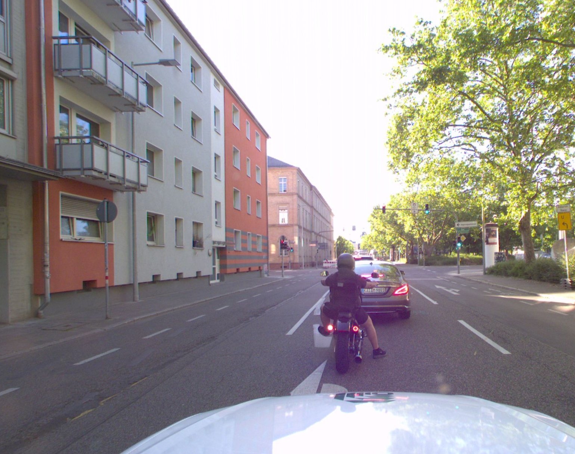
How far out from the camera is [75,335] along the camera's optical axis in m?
8.91

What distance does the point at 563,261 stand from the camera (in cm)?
1360

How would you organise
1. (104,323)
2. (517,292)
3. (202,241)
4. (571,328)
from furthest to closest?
(202,241) > (517,292) > (104,323) > (571,328)

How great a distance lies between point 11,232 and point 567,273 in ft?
61.4

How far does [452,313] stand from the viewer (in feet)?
28.5

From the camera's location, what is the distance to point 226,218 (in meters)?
23.7

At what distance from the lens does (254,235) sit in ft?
95.7

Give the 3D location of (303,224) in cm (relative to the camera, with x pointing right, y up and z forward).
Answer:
(289, 27, 5496)

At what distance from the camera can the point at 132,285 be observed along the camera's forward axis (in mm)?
14831

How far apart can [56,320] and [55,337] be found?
2135 mm

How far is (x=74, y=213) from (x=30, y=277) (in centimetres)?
242

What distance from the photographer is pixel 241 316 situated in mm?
10181

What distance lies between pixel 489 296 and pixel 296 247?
3736 cm

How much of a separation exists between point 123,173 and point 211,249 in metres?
9.09

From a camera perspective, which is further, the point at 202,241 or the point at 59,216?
the point at 202,241

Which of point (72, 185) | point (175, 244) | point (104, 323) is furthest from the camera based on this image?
point (175, 244)

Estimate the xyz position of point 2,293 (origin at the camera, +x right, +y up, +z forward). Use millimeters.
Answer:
(-6802, -1684, 10384)

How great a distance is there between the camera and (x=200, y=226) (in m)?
20.5

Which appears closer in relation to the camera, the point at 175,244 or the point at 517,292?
the point at 517,292

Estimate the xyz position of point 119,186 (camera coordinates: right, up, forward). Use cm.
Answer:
(-520, 122, 1312)

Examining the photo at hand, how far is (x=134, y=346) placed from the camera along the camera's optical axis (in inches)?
289

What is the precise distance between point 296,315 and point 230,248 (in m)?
15.0

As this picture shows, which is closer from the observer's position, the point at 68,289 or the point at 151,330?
the point at 151,330
